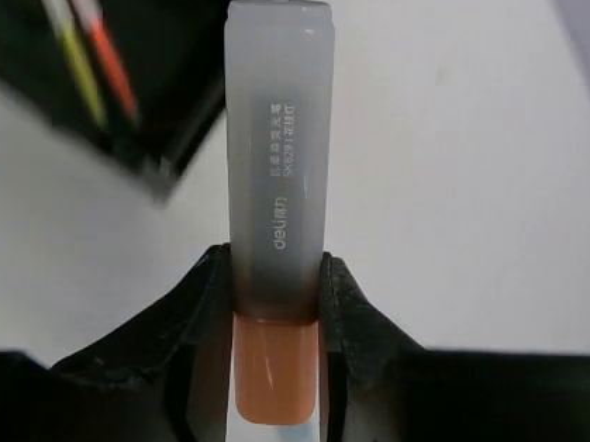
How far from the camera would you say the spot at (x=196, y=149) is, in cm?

I'd say 28.4 cm.

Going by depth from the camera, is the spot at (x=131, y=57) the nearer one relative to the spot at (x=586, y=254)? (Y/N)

Y

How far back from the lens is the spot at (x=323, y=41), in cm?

The spot at (x=323, y=41) sits about 11.4 cm away.

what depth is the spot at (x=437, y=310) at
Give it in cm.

I'd estimate 47.4 cm.

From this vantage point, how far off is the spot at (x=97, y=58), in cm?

The depth is 27.4 cm.

